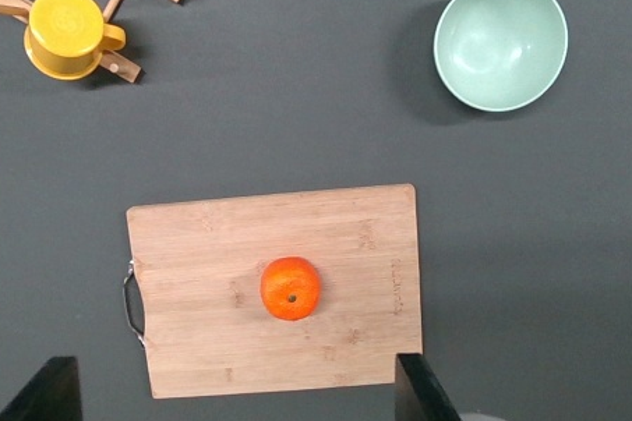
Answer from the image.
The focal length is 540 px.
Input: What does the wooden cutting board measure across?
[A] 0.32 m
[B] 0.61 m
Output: [A] 0.32 m
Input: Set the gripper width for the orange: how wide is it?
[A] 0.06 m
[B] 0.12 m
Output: [A] 0.06 m
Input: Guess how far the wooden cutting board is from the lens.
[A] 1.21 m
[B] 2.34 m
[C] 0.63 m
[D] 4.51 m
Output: [C] 0.63 m
